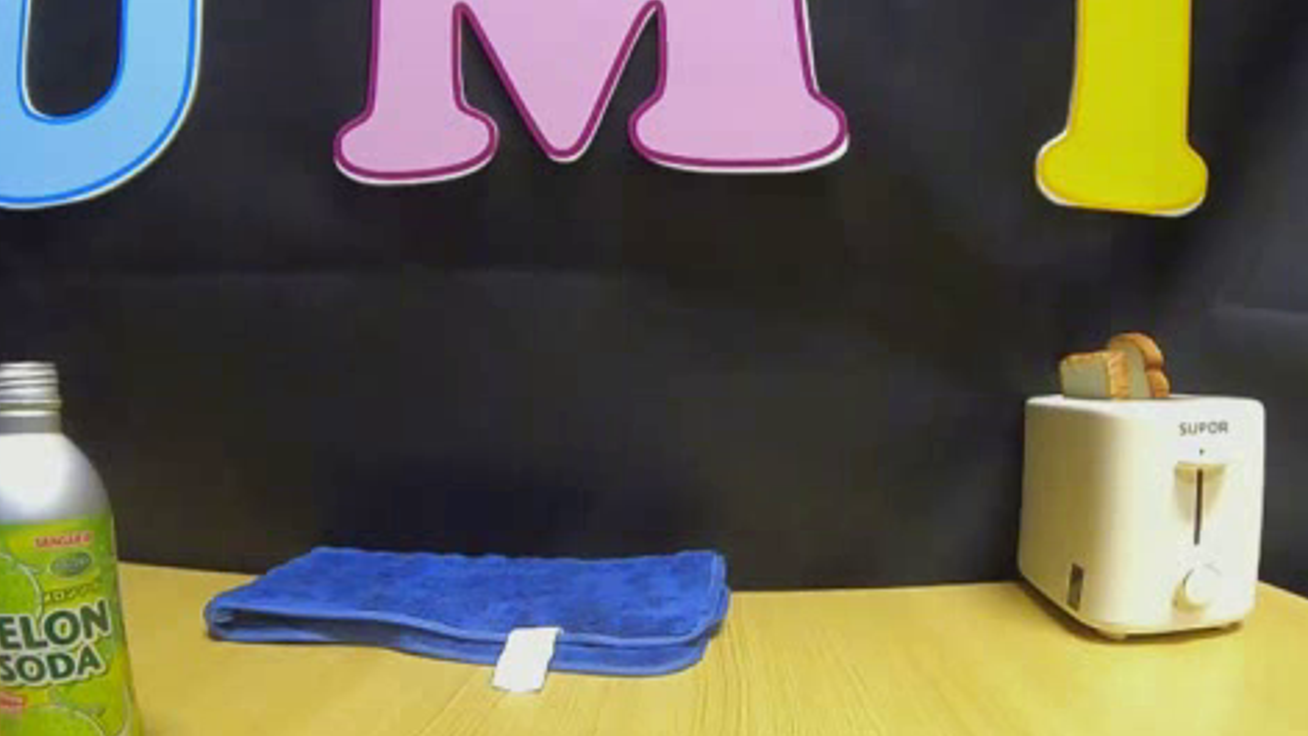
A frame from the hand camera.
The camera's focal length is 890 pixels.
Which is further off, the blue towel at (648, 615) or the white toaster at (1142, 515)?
blue towel
